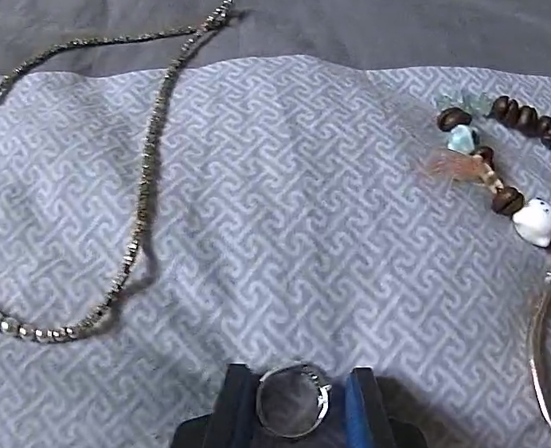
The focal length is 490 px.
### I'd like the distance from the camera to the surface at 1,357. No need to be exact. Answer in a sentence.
The surface at 1,357 has a depth from the camera of 0.11 meters.

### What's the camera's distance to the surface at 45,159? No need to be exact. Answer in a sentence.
Along the camera's viewing axis, the surface at 45,159 is 0.14 meters out.

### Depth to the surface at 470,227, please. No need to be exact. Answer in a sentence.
The surface at 470,227 appears at a camera distance of 0.14 meters.

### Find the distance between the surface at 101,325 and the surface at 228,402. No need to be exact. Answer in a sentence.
The distance from the surface at 101,325 to the surface at 228,402 is 0.04 meters.

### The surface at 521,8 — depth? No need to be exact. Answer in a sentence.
Looking through the camera, the surface at 521,8 is about 0.22 meters away.

